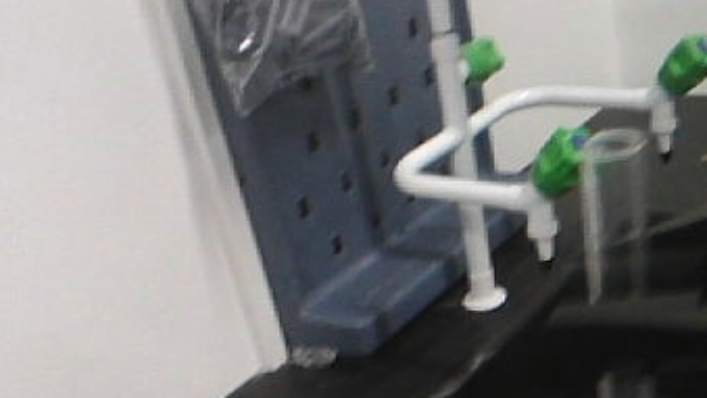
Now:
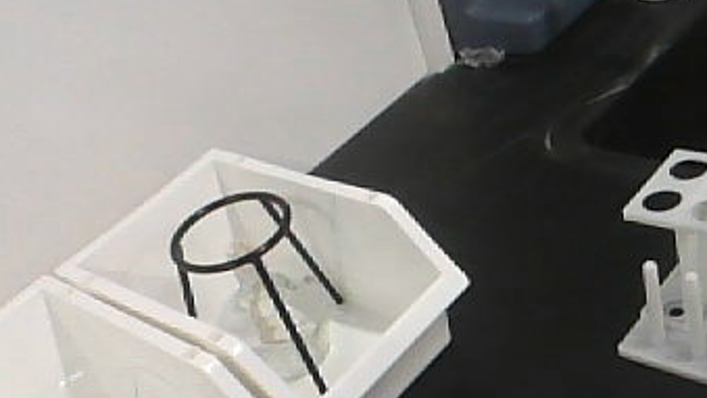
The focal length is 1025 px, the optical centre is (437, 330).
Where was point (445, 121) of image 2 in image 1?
out of view
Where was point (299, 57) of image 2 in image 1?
[125, 356]
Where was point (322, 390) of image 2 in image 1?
out of view
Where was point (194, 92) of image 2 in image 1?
[7, 392]
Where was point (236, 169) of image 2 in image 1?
out of view
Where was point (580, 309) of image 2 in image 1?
out of view
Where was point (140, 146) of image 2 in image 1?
out of view
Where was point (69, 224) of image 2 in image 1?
out of view
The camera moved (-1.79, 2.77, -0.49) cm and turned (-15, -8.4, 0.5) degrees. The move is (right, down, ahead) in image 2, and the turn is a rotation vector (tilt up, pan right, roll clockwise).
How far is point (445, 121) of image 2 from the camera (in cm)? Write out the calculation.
Match in image 1: out of view, so can't triangulate
Depth: about 93.9 cm
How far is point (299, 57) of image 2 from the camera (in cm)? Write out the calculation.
Match in image 1: (125, 356)
Lens distortion: small
Without the rotation = (125, 356) rotated by (15, 8.4, -0.5) degrees = (277, 88)
Disparity in y = 88 - 57 = 31 px
Pixels from centre = 88 - 330 = -242 px
Depth = (focal length * move down - pixels from centre * move ahead) / disparity = (1025 * 2.77 - (-242) * (-0.49)) / 31 = (2839.25 - 118.58) / 31 = 2720.67 / 31 = 87.8 cm
